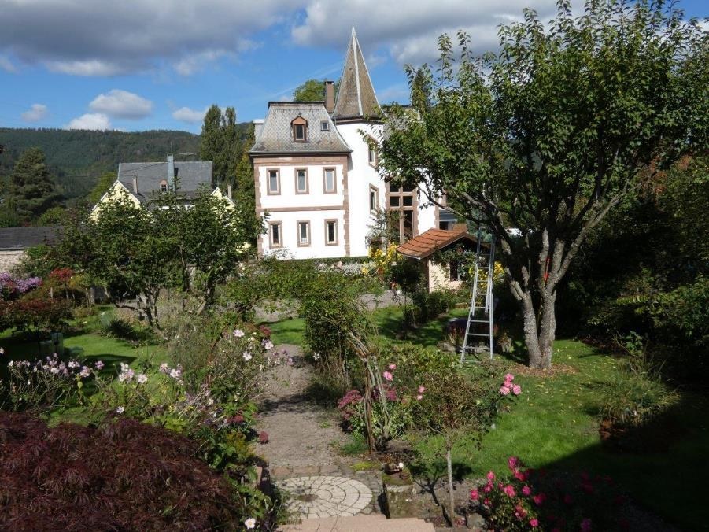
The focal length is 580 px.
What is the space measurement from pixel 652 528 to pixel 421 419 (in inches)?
98.2

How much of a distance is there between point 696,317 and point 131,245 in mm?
10574

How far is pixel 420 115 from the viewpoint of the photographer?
12273 millimetres

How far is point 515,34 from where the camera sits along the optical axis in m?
11.1

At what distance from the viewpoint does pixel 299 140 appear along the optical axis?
115 feet

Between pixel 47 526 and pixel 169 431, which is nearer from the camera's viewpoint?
pixel 47 526

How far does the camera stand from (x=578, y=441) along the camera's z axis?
8102 mm

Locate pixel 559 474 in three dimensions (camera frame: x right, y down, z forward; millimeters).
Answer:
(2291, 2331, 6531)

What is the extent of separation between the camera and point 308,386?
11.5m

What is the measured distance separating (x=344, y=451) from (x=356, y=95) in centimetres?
3107

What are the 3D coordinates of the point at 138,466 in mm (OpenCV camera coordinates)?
(-1241, 1153, 3357)

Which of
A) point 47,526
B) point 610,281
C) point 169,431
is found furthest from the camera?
point 610,281

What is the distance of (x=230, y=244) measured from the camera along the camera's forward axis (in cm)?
1209

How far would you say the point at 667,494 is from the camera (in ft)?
21.3

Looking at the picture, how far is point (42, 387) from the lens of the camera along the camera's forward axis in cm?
974

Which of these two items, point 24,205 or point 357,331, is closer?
point 357,331

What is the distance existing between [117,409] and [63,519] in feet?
6.16

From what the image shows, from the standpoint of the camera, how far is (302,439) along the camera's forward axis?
8.73 meters

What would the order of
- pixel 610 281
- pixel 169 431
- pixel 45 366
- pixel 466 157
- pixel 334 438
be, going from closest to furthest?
pixel 169 431
pixel 45 366
pixel 334 438
pixel 466 157
pixel 610 281

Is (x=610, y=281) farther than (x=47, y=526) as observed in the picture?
Yes

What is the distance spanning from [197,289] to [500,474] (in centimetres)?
723

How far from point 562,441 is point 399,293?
1359 centimetres

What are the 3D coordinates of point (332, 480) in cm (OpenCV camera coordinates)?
(-27, 263, 716)
